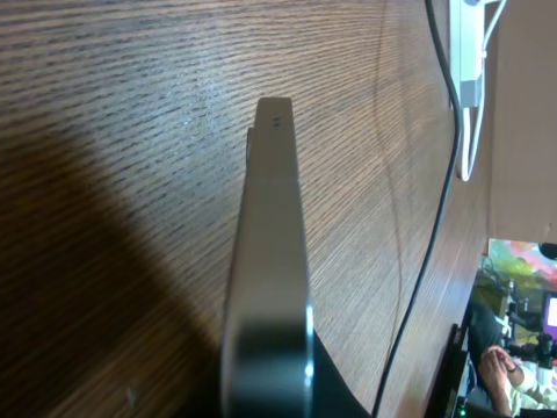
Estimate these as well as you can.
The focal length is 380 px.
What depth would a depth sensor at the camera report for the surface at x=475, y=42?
Looks like 370 millimeters.
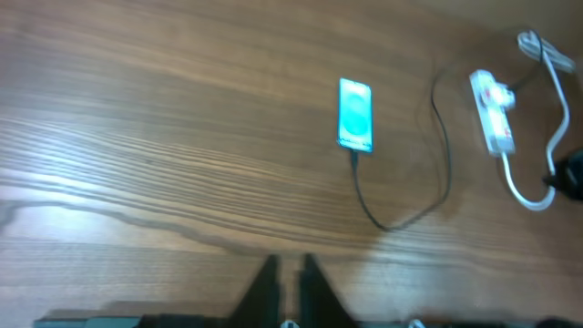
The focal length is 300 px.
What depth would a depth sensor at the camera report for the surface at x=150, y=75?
Looks like 464 millimeters.
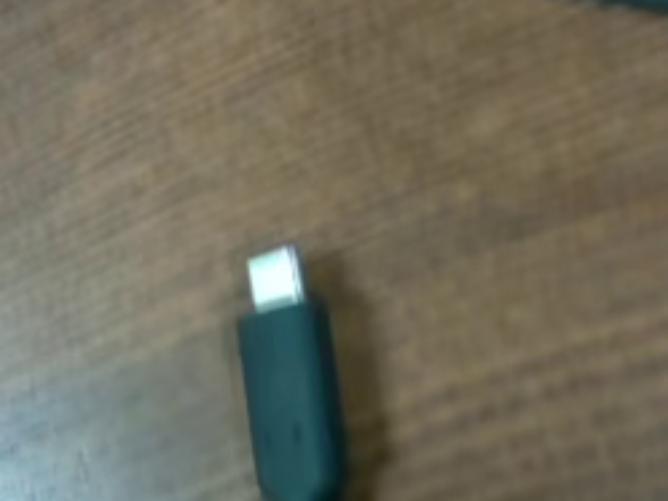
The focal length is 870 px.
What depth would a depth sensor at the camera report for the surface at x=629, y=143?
Looks like 108 millimeters.
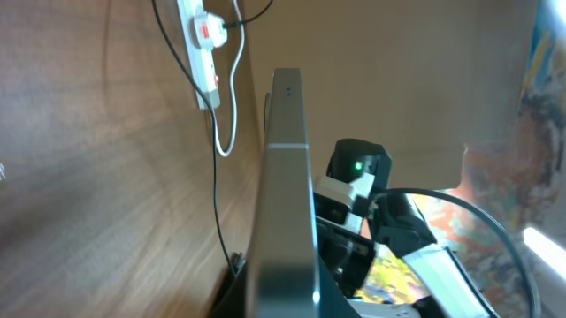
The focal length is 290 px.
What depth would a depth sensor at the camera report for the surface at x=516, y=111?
Looks like 852 millimeters.
